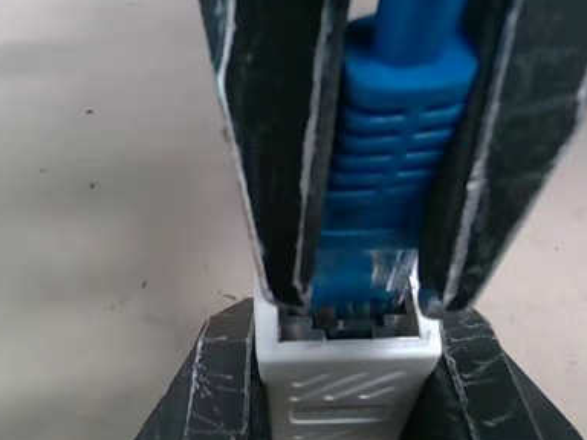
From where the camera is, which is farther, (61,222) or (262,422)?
(61,222)

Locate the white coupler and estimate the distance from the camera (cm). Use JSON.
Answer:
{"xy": [344, 387], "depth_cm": 7.5}

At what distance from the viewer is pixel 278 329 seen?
7.3 cm

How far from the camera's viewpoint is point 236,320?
8.1cm

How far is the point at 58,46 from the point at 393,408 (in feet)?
0.441

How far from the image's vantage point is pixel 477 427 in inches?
2.49

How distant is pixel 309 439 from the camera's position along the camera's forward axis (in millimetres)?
84

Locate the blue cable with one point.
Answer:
(396, 139)

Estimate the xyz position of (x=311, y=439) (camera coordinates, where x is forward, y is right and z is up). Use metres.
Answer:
(0.084, 0.003, -0.031)

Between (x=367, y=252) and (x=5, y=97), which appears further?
(x=5, y=97)

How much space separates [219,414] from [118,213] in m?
0.068

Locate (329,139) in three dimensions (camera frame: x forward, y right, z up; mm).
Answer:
(55, 3, 7)

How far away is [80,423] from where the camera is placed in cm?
9.4

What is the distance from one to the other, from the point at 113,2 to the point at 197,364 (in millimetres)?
137

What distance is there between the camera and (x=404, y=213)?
0.062 metres

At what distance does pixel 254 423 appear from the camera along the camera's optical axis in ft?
0.214

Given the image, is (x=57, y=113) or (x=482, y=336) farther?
(x=57, y=113)

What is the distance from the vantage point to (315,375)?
2.87 inches

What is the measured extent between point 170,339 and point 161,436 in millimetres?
41
